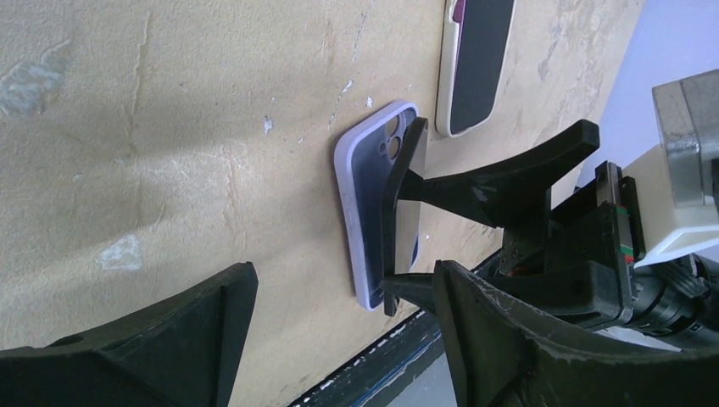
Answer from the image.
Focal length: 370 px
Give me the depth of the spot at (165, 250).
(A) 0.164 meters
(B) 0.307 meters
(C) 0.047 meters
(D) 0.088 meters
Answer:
A
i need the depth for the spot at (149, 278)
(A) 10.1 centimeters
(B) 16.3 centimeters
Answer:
B
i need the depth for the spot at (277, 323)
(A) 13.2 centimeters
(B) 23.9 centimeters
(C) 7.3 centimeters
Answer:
B
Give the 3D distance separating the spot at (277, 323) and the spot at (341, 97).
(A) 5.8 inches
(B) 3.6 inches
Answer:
A
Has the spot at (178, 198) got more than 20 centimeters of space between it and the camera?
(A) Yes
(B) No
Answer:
B
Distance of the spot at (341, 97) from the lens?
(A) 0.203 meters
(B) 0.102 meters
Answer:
A
